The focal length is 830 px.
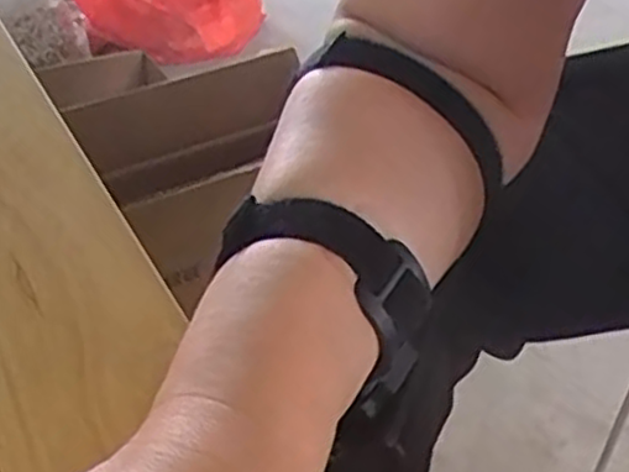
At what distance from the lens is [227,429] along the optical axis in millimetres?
215

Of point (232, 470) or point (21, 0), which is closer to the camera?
point (232, 470)

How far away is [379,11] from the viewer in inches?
13.52

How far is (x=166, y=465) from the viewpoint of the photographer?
20.7 cm

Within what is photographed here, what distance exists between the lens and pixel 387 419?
288 millimetres

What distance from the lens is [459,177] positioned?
0.321m

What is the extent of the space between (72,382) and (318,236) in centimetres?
12.1

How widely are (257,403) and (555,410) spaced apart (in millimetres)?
821

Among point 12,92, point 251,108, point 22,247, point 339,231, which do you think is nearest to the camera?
point 339,231

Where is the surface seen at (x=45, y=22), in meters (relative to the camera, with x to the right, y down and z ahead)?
(-0.486, -0.385, 1.479)

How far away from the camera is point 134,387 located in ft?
1.045

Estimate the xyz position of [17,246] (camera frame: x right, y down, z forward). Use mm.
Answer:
(-136, 5, 378)

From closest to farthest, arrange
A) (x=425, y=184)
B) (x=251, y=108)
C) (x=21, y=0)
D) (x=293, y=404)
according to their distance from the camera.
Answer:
1. (x=293, y=404)
2. (x=425, y=184)
3. (x=251, y=108)
4. (x=21, y=0)

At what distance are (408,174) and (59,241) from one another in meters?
0.174

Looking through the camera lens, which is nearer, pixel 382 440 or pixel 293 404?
pixel 293 404

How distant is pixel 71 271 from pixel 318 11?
5.155 feet

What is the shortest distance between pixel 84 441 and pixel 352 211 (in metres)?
0.127

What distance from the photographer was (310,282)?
25.6 centimetres

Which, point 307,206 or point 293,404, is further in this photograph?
point 307,206

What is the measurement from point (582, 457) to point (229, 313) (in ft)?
2.564

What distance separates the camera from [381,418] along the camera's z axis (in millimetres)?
287

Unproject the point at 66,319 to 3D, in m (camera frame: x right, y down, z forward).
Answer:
(-0.104, 0.035, 0.347)

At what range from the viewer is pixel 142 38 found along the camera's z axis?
1.489m
